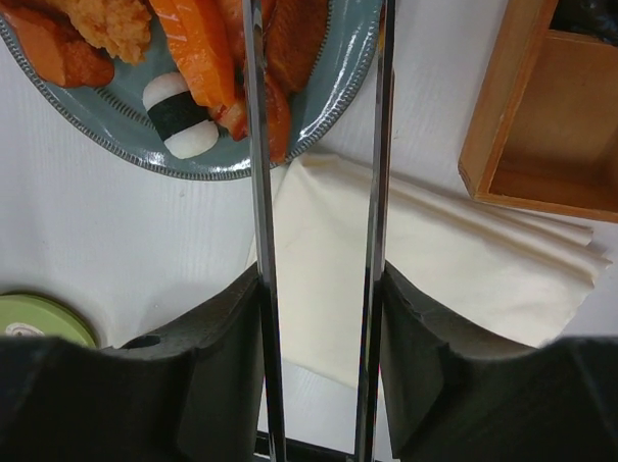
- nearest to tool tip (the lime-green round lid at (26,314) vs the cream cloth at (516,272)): the cream cloth
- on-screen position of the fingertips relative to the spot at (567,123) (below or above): below
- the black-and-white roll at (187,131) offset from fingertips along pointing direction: 10.1 centimetres
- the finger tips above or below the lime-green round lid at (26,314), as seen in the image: above
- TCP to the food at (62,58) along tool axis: 12.0 centimetres
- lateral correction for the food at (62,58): left 14.0 centimetres
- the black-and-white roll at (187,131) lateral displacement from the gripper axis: left 7.7 centimetres
